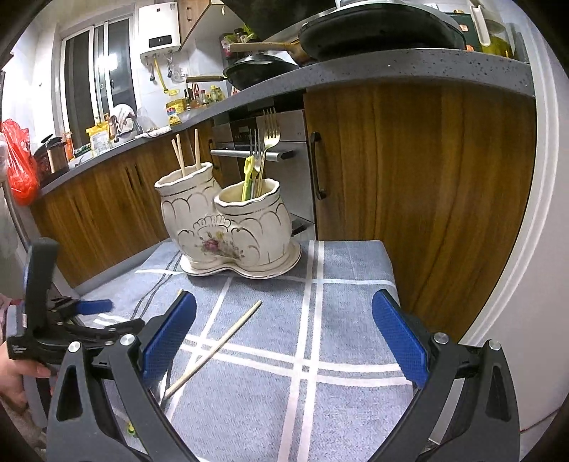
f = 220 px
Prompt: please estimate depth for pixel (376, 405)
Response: About 12.7 centimetres.

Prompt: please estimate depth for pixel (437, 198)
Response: About 26.8 centimetres.

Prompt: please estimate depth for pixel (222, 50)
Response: About 126.8 centimetres.

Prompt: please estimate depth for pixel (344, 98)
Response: About 32.4 centimetres.

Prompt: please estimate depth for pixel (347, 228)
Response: About 46.7 centimetres.

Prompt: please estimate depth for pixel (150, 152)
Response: About 107.6 centimetres.

